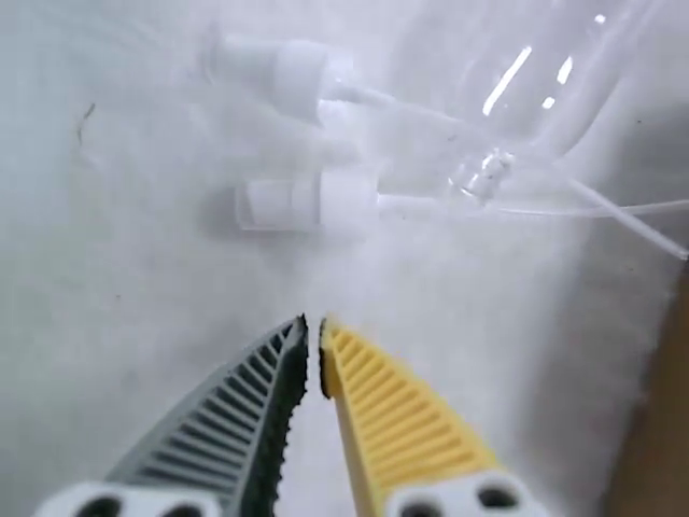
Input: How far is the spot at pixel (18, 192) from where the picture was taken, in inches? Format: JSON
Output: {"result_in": 6.0}
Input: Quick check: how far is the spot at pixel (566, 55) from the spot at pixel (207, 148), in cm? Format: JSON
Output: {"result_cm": 11.6}
